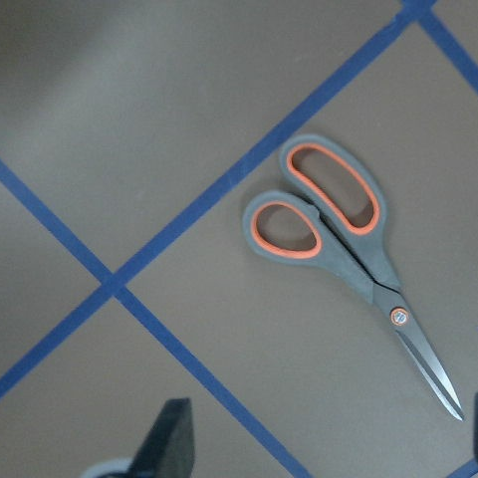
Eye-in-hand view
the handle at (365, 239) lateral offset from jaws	1 inch to the right
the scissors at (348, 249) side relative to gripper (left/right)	Right
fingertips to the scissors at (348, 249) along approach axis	5 inches
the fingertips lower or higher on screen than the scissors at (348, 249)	Lower
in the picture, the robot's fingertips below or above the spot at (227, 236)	Below
